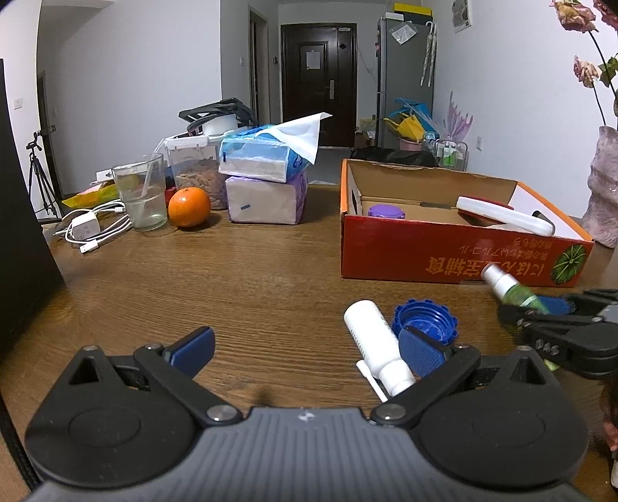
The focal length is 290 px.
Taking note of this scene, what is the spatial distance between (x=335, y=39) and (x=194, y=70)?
103.59 inches

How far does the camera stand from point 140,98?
2.251 m

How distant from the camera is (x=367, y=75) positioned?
3.811 metres

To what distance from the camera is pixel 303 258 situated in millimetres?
330

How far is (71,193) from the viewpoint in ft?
9.659

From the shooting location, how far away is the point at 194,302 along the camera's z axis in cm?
26.6

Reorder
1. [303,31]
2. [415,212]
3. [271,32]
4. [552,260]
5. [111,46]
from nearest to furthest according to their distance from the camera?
1. [552,260]
2. [415,212]
3. [111,46]
4. [271,32]
5. [303,31]

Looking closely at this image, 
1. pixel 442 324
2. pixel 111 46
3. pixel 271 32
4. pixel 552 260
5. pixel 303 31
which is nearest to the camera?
pixel 442 324

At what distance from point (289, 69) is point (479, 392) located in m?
4.893

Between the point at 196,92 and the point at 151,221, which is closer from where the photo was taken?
the point at 151,221

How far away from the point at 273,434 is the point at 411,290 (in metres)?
0.250

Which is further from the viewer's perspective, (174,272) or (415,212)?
(415,212)

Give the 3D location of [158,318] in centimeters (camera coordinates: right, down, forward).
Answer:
(-14.2, 5.8, 24.4)

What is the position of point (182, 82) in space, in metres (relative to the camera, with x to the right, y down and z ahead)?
(-1.177, -1.652, 2.171)

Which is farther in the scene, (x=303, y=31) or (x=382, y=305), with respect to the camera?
(x=303, y=31)

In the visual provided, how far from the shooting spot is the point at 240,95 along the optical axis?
271.0 centimetres

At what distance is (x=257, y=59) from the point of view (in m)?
3.198

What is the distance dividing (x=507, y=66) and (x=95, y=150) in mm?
3942

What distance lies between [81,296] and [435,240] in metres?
0.396

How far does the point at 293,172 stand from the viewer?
0.371 metres

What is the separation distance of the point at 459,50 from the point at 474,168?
101.9 centimetres

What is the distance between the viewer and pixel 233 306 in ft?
0.856

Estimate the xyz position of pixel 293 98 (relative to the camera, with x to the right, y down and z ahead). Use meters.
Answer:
(-0.228, -2.560, 4.149)
